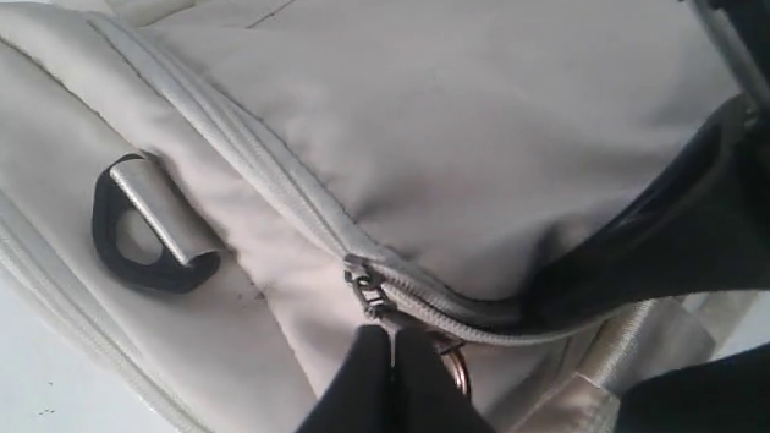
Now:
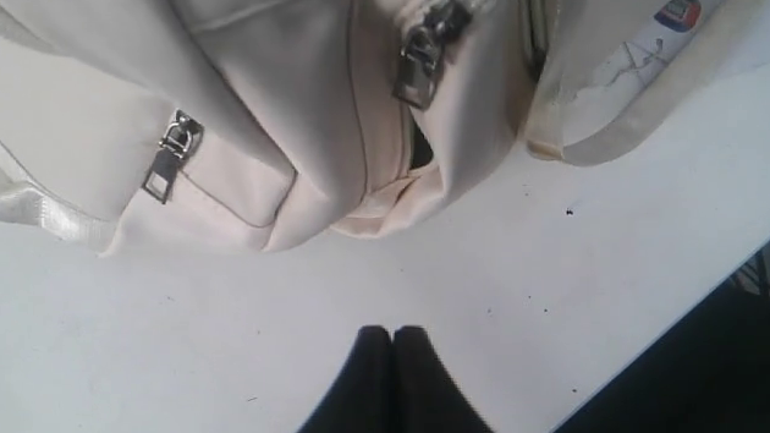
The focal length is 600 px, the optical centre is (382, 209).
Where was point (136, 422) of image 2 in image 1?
out of view
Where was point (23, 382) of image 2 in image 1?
out of view
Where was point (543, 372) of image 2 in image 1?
out of view
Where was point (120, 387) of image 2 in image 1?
out of view
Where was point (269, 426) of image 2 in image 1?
out of view
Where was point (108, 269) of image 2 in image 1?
out of view
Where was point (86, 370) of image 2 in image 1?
out of view
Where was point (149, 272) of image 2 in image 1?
out of view
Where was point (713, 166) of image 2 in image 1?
out of view
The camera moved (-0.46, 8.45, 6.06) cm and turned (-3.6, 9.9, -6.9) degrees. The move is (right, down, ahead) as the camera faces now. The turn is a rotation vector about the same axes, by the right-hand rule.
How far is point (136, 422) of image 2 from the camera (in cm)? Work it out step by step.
Match in image 1: out of view, so can't triangulate
Depth ≈ 26.8 cm
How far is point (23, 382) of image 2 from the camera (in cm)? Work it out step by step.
Match in image 1: out of view, so can't triangulate
Depth ≈ 26.8 cm
